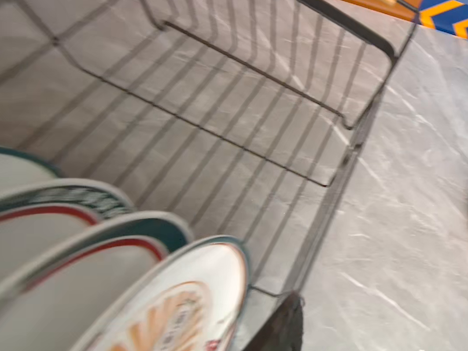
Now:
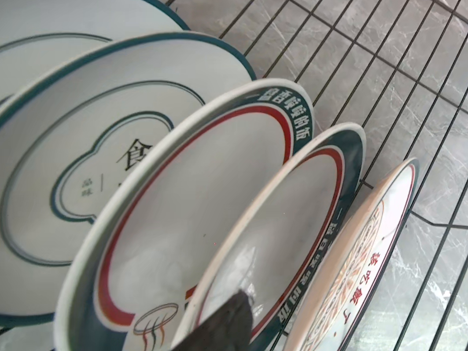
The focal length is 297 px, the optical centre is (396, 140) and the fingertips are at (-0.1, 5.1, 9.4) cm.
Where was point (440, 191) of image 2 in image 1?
[293, 260]
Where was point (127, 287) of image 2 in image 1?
out of view
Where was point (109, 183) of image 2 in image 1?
out of view
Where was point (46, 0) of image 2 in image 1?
out of view
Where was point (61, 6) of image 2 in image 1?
out of view
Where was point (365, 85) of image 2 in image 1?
[213, 166]
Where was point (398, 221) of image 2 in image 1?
[236, 300]
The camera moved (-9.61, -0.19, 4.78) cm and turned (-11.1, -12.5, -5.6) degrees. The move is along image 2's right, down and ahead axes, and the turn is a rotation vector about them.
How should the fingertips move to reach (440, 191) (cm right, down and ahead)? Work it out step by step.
In image 1: (293, 260)
Lens distortion: small
Corrected for the turn = (293, 260) rotated by (11.1, 12.5, 5.6) degrees = (358, 187)
Parallax in x = 358 − 440 = -82 px
Pixels from centre = 358 − 396 = -38 px
Depth = (focal length × move right − pixels from centre × move ahead) / parallax = (297 × (-9.61) − (-38) × 4.78) / (-82) = (-2854.17 − (-181.64)) / (-82) = -2672.53 / (-82) = 32.6 cm
Right of the camera ≈ 4.9 cm
Down from the camera ≈ 5.3 cm
From the fingertips = (right, down, depth) − fingertips = (4.9, 5.3, 32.6) − (-0.1, 5.1, 9.4) = (5.0, 0.2, 23.2) cm
Would closing now pinch that exact spot? no
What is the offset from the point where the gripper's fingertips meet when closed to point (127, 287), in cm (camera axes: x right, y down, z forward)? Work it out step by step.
In image 1: out of view, so can't triangulate
Depth ≈ 15.7 cm
Right of the camera ≈ -14.2 cm
Down from the camera ≈ 7.3 cm
From the fingertips = (right, down, depth) − fingertips = (-14.2, 7.3, 15.7) − (-0.1, 5.1, 9.4) = (-14.1, 2.2, 6.3) cm
Would closing now pinch that exact spot? no
